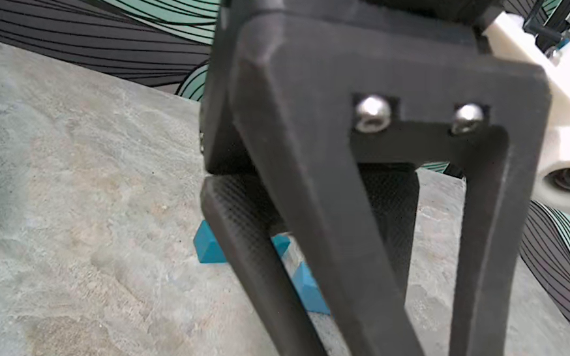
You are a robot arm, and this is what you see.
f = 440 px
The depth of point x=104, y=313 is 0.315 metres.
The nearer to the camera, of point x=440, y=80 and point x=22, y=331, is point x=440, y=80.
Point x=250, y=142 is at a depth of 0.077 metres.
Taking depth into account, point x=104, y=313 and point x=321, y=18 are 0.282 metres apart.
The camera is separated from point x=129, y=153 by 0.425 metres.
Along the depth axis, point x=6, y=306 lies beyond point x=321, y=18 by 0.222 metres.
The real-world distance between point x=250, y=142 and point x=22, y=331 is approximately 0.268 metres.
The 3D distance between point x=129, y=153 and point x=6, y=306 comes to 0.154 metres.
